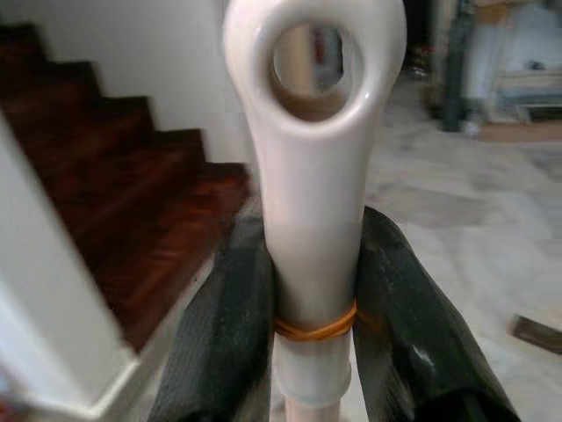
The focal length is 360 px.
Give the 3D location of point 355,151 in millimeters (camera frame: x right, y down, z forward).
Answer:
(14, -11, 69)

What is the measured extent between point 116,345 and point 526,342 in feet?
3.377

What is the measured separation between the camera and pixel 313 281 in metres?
0.074

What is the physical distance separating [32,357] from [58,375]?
0.067m

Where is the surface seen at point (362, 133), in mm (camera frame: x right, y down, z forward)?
(15, -15, 68)

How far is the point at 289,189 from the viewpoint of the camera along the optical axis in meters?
0.072

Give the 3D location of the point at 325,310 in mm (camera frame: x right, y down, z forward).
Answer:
(9, 22, 78)

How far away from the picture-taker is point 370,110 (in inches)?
2.62

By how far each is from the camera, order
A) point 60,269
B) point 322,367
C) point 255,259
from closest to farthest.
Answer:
point 255,259 < point 322,367 < point 60,269

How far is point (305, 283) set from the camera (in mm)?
74

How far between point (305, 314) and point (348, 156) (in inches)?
1.39

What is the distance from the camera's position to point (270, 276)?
0.230ft

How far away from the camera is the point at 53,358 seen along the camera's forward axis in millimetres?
765

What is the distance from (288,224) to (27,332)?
34.49 inches

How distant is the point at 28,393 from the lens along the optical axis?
89.1 centimetres

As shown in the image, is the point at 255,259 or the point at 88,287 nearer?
the point at 255,259

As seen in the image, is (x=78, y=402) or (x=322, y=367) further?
(x=78, y=402)

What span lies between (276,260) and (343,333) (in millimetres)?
27

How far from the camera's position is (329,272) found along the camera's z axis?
73 millimetres

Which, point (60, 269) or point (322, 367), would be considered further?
point (60, 269)

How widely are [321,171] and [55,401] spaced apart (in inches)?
42.57

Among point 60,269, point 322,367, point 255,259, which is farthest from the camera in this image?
point 60,269

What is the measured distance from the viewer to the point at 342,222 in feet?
0.227
